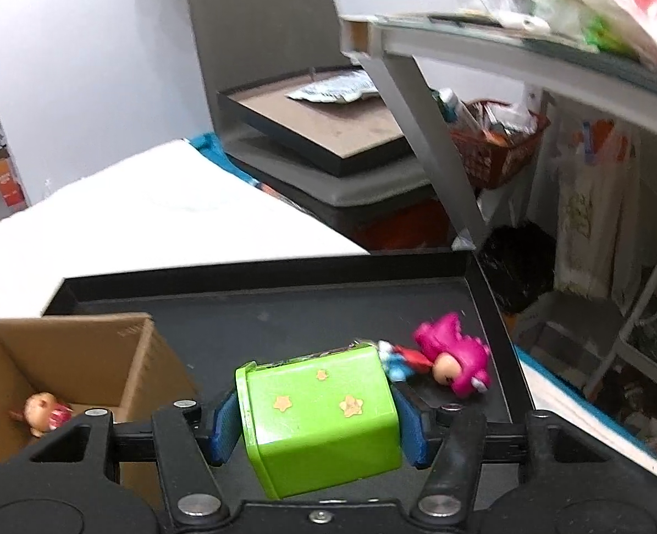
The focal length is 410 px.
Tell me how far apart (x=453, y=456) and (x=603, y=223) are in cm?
53.1

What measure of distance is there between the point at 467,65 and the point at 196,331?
0.304 m

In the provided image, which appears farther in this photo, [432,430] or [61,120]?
[61,120]

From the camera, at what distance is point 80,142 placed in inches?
50.20

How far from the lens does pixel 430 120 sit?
41.9 centimetres

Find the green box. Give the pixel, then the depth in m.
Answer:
(318, 414), 0.106 m

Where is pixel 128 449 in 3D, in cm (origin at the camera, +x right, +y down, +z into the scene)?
(-4.7, 4.3, 8.2)

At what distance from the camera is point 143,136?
1432 mm

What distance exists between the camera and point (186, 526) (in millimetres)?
49

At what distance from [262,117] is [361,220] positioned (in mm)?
243

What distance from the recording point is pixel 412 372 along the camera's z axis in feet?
0.877

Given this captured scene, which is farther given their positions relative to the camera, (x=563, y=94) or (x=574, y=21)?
(x=574, y=21)

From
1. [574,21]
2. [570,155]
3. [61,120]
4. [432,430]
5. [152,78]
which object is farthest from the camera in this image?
[152,78]

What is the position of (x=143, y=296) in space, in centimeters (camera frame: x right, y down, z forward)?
(-17.3, 2.6, 35.7)

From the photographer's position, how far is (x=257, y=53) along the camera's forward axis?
78.0cm

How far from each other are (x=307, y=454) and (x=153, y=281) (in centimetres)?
29.2

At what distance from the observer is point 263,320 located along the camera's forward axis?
1.080 ft

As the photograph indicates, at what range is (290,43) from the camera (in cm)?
81.7
